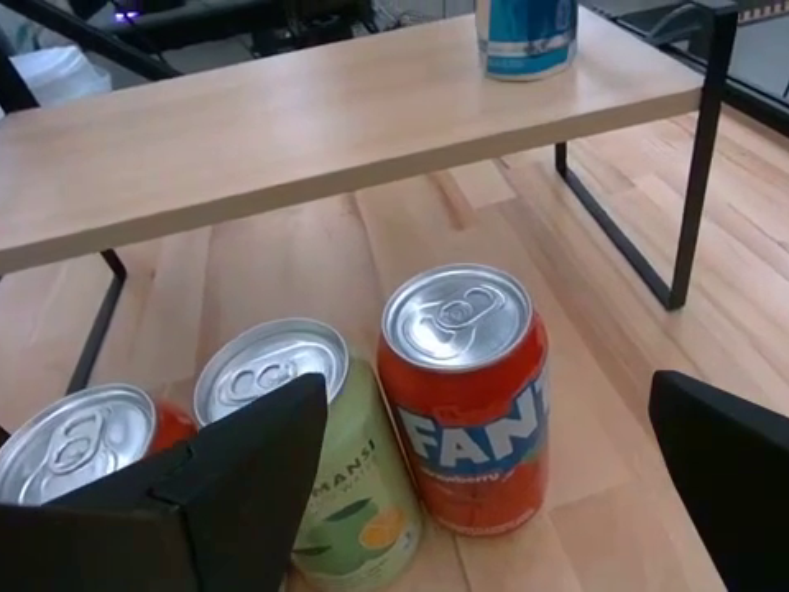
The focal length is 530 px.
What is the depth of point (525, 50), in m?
0.277
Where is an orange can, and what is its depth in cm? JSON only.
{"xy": [466, 403], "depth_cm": 18.0}
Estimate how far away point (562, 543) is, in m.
0.245
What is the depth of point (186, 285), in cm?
43.3
